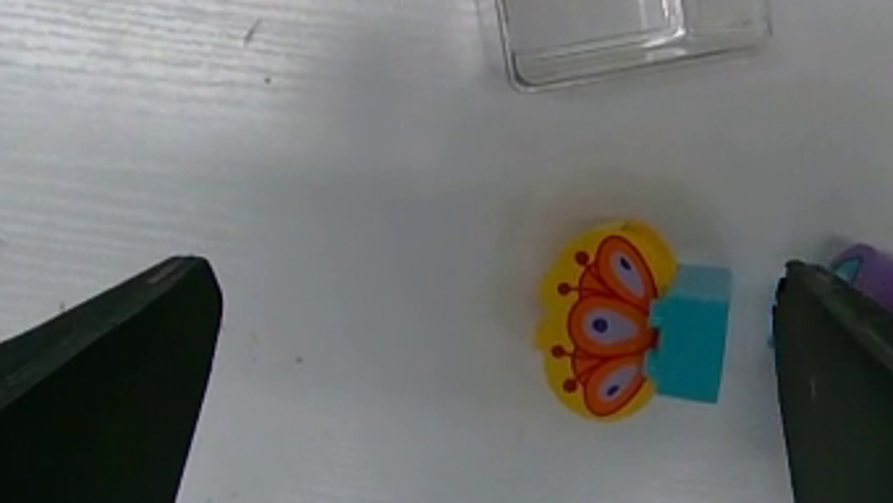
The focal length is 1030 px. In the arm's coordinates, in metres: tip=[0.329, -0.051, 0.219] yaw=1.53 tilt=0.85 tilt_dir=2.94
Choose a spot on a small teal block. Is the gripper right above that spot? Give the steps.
Small teal block: pixel (692, 318)
Spot straight below the gripper: (390, 191)
Gap right in the picture: about 0.087 m
Gap up in the picture: about -0.034 m
Picture right, in the arm's axes = (cos(yaw), sin(yaw)) = (cos(1.53), sin(1.53)) = (0.041, 0.999)
Picture up, in the arm's axes = (-sin(yaw), cos(yaw)) = (-0.999, 0.041)
Move = gap right * picture right + gap up * picture up = 0.087 * (0.041, 0.999) + (-0.034) * (-0.999, 0.041) = (0.038, 0.086) m
New position = tip + move = (0.329, -0.051) + (0.038, 0.086) = (0.367, 0.035) m
Distance to move = sqrt(0.038^2 + 0.086^2) = 0.094 m
Lined up (within 0.02 m)? 0.094 >= 0.02, so no
